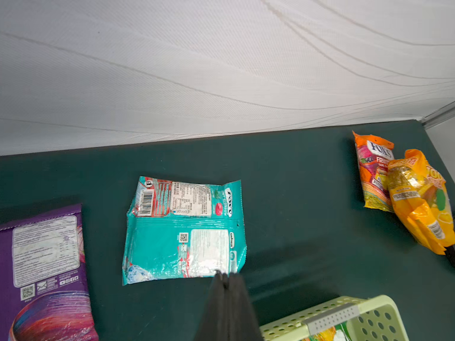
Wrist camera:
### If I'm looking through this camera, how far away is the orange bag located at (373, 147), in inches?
Roughly 17.0 inches

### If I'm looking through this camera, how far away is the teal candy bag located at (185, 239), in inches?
Roughly 10.5 inches

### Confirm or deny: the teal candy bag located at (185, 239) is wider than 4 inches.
Yes

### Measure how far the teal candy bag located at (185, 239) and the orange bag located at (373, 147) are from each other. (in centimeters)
Roughly 42.9 centimeters

